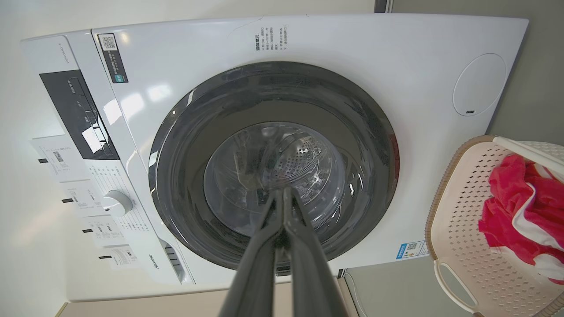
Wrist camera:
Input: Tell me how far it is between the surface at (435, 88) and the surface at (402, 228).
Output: 0.36 metres
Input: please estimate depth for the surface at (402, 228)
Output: 0.56 metres
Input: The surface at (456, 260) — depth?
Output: 0.44 metres
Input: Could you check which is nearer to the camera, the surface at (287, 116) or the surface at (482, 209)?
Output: the surface at (287, 116)
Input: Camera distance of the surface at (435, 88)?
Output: 0.38 metres
